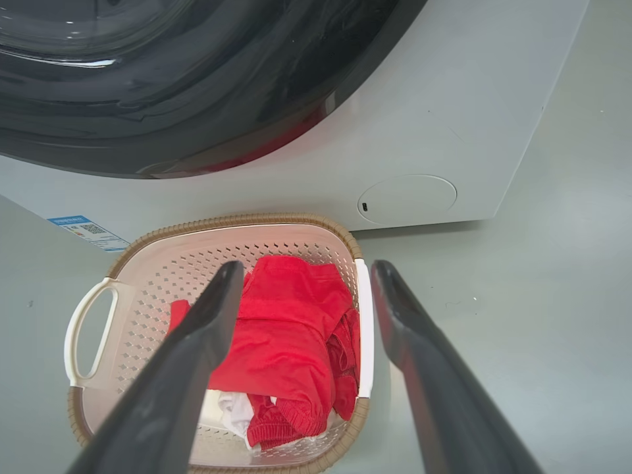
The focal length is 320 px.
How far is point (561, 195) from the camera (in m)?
0.404
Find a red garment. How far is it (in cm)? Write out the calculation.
Position in the image: (289, 363)
Opposite edges: (271, 446), (308, 264)
Apparent size = sqrt((308 - 271)^2 + (446 - 264)^2) = 186 px
Real size: about 17.3 cm
Distance = focal length * real size / apparent size = 320 * 17.3 / 186 = 29.8 cm
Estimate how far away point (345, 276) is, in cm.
34.1
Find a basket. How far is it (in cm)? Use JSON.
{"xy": [164, 268], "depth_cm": 39.8}
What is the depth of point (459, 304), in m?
0.385
